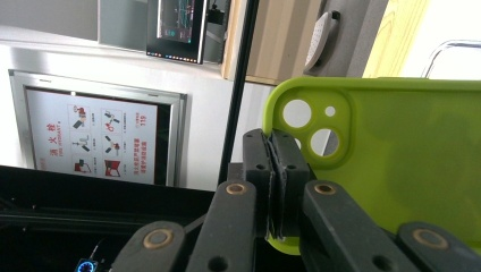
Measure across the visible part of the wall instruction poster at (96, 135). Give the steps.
Actual size ≈ 60.0 cm
Opposite edges: (31, 128), (154, 143)
Size in pixels = sqrt((154 - 31)^2 + (143 - 128)^2) = 124 px
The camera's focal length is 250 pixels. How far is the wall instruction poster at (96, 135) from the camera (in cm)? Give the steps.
Distance = focal length * actual size / size in pixels = 250 * 60.0 / 124 = 121.0 cm
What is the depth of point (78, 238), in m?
1.124
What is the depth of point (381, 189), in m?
0.097
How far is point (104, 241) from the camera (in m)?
1.122
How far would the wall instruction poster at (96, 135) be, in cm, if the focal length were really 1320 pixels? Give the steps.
Distance = focal length * actual size / size in pixels = 1320 * 60.0 / 124 = 638.7 cm
